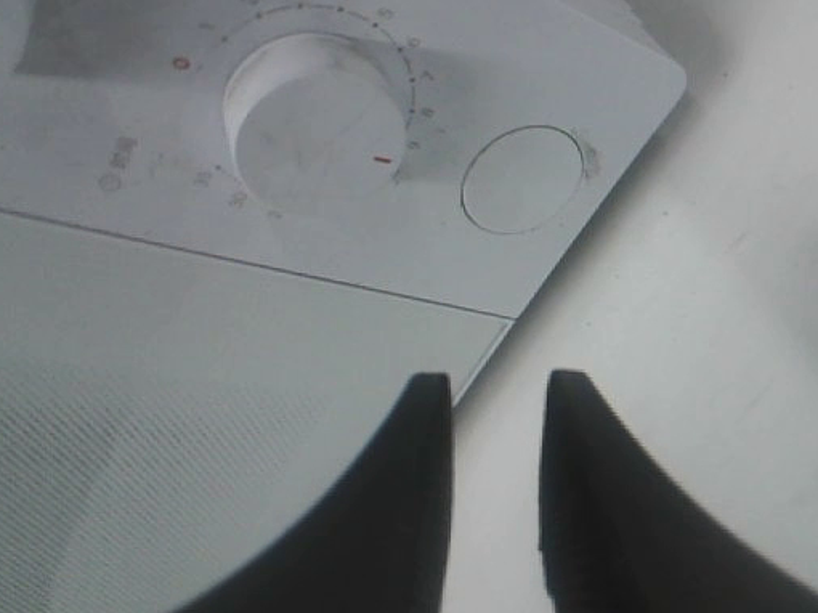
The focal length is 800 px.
Which object lies further away from the lens, the dial at pixel x=318, y=127 or the round button at pixel x=525, y=180?
(1) the dial
(2) the round button

2

How wide is the round button at pixel x=525, y=180 from the gripper's point of view?
(1) 3.6 cm
(2) 7.5 cm

1

